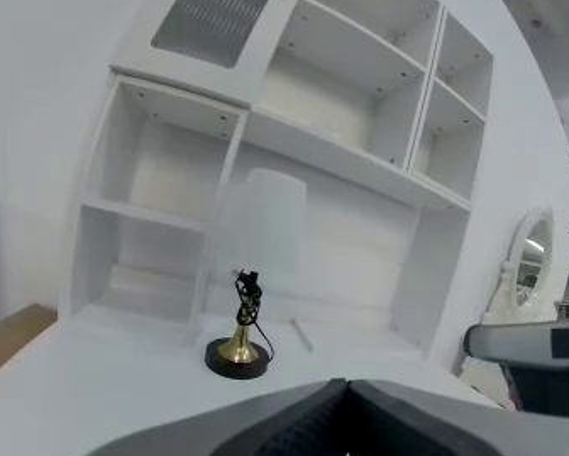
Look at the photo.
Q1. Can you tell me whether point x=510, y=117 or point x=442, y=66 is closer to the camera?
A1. Point x=442, y=66

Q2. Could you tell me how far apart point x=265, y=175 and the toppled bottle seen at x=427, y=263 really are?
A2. The camera can't see the toppled bottle from here.

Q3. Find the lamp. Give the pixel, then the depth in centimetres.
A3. x=244, y=322, 47.8 cm

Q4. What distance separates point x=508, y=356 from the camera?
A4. 12.1 cm

